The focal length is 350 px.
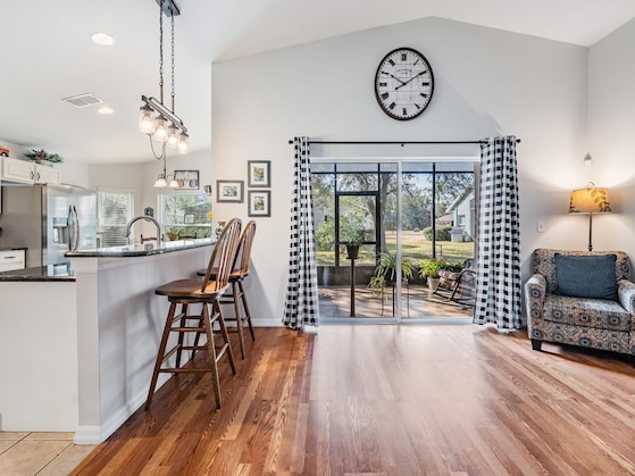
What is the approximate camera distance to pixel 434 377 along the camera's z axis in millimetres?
2529

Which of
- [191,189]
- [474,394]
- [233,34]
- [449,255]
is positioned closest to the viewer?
[474,394]

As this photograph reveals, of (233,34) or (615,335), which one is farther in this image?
(233,34)

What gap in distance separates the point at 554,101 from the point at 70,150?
7.08m

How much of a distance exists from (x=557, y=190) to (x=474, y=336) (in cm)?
192

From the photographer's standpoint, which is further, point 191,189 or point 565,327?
point 191,189

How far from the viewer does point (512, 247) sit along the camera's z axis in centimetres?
370

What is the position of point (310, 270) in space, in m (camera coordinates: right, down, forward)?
(-0.07, 0.35, 3.74)

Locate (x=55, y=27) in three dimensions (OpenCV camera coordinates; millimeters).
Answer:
(-2167, -1738, 2923)

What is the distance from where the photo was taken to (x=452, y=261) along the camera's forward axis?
4.06m

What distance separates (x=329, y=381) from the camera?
98.0 inches

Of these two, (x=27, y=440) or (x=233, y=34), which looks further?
(x=233, y=34)

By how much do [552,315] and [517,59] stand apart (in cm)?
280

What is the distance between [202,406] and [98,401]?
57cm

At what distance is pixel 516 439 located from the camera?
1.78 m

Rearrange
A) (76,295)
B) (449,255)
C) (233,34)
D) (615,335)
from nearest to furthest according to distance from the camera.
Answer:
(76,295), (615,335), (233,34), (449,255)

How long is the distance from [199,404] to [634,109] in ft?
15.0

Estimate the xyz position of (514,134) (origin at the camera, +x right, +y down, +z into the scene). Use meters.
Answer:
(2.20, -1.16, 3.87)

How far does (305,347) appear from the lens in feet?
10.6

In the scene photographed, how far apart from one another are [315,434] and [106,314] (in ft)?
4.19

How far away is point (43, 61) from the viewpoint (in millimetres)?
3373

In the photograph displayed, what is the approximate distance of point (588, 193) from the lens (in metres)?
3.47

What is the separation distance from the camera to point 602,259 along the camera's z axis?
324cm
